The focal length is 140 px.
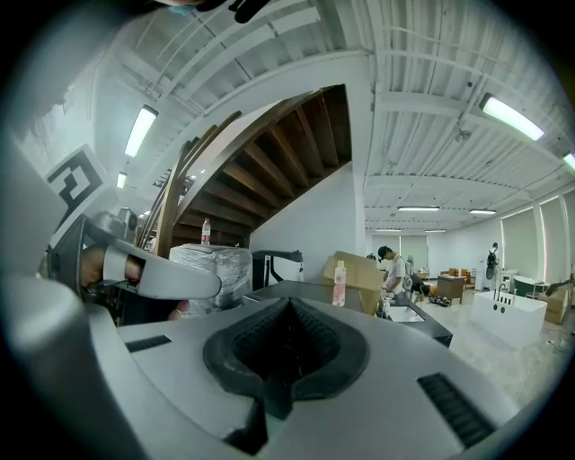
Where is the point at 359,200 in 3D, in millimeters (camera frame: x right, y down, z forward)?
(1153, -518, 2102)

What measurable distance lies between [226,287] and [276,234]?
1371mm

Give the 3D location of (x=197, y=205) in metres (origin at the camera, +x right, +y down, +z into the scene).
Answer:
(-1.027, -0.291, 1.305)

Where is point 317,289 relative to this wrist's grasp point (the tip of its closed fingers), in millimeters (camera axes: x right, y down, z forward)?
(188, 339, 761)

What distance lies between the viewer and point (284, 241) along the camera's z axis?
83.34 inches

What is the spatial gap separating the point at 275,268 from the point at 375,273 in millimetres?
1059

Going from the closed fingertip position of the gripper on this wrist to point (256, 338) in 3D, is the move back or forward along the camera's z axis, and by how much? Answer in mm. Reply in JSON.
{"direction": "back", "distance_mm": 42}

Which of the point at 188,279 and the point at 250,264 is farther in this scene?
the point at 250,264

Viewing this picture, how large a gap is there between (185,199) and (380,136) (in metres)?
2.494

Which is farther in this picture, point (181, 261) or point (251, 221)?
point (251, 221)

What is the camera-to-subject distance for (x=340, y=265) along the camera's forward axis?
608 millimetres

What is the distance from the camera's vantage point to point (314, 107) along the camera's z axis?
993 mm

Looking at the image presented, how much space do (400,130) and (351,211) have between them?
4.241ft

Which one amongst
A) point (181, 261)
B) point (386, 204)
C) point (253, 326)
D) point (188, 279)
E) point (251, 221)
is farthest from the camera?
point (386, 204)

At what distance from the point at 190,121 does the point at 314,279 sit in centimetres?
272.8

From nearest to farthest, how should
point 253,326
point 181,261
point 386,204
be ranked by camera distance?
1. point 253,326
2. point 181,261
3. point 386,204

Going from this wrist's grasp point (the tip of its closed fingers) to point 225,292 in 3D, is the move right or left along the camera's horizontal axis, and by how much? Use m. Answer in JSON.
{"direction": "left", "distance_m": 0.451}

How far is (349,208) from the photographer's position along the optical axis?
1885mm

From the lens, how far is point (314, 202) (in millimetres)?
2036

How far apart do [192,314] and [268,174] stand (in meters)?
1.492

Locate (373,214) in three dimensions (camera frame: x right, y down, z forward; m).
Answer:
(2.626, -0.558, 3.927)

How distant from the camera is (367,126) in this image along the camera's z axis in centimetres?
107.8

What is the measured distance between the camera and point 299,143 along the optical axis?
4.347 feet

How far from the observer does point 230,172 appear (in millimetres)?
1182

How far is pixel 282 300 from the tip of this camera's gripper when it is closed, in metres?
0.004

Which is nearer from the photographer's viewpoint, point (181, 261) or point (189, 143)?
point (181, 261)

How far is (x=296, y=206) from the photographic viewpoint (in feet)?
6.947
